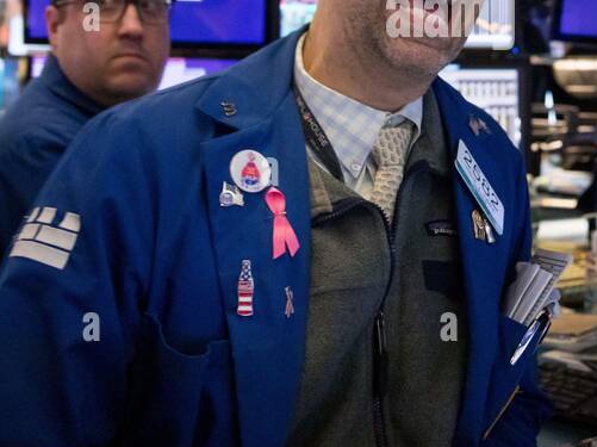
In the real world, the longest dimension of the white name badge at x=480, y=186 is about 114 mm.
